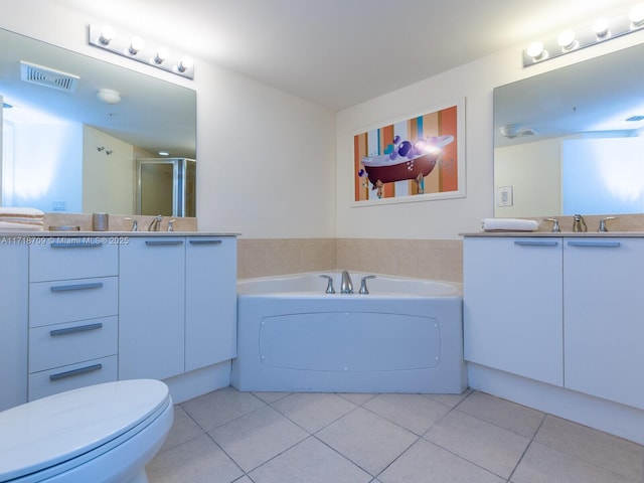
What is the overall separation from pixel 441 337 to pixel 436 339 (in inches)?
1.3

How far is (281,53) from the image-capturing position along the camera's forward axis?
220 cm

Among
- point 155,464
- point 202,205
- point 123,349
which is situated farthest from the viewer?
point 202,205

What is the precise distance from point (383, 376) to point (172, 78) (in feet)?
7.89

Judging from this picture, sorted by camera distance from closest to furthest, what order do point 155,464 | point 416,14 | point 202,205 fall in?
point 155,464
point 416,14
point 202,205

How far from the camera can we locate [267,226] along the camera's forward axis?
268cm

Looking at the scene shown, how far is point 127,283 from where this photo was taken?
1.49 m

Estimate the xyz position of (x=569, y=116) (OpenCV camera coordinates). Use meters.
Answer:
(1.53, -0.78, 1.92)

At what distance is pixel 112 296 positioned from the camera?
1448 mm

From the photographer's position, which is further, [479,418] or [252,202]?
[252,202]

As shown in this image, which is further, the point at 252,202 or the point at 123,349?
the point at 252,202

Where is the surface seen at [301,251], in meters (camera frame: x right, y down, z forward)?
(-0.19, 0.09, 2.91)

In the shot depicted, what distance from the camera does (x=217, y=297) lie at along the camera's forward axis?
182 cm

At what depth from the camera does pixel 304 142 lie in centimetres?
296

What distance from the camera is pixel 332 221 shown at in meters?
3.21

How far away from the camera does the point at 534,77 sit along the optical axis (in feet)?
6.60

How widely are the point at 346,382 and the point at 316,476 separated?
67cm

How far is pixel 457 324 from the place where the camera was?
1.84m

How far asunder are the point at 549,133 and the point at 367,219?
4.90ft

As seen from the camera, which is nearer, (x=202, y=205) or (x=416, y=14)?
(x=416, y=14)

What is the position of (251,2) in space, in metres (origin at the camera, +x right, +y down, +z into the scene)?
(-0.39, -1.31, 1.71)

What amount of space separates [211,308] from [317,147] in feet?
6.35

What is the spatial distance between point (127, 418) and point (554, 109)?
8.65 feet
